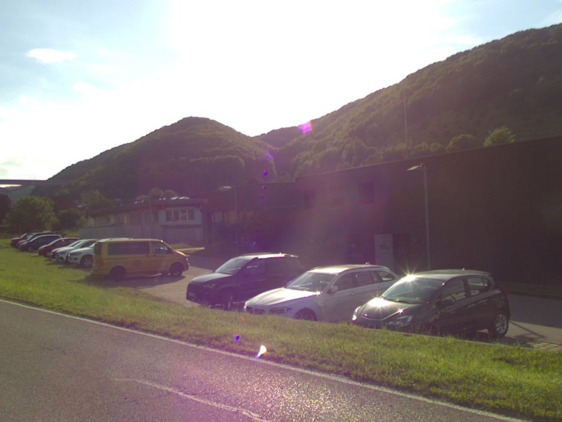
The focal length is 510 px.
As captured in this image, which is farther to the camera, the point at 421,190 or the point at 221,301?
the point at 421,190

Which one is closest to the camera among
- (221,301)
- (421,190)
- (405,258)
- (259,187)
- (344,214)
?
(221,301)

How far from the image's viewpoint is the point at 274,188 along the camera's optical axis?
37.0 meters

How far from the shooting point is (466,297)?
440 inches

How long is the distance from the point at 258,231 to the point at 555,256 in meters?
17.7

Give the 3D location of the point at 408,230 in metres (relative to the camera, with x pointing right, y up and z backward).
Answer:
(6.41, -0.97, -25.91)

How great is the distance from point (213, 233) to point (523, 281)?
22976 millimetres

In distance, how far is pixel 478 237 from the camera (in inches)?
891

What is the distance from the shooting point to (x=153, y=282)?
24.2 meters

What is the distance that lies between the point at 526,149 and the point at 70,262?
2557cm

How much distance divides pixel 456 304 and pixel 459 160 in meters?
14.4

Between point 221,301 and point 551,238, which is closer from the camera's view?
point 221,301

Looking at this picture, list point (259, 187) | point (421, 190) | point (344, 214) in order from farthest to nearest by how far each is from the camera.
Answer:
point (259, 187)
point (344, 214)
point (421, 190)

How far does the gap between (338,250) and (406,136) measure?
14.5 metres

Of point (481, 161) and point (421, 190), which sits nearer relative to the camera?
point (481, 161)

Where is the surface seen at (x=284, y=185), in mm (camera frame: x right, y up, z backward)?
(210, 1786, -37420)

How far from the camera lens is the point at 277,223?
33.9 metres

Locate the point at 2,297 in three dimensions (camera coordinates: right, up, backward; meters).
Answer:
(-6.05, -1.82, -10.64)

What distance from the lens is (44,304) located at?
9.45m

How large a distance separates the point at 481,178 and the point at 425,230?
380cm

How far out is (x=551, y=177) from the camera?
20.1m

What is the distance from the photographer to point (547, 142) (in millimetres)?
20155

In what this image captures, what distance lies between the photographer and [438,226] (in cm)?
2441
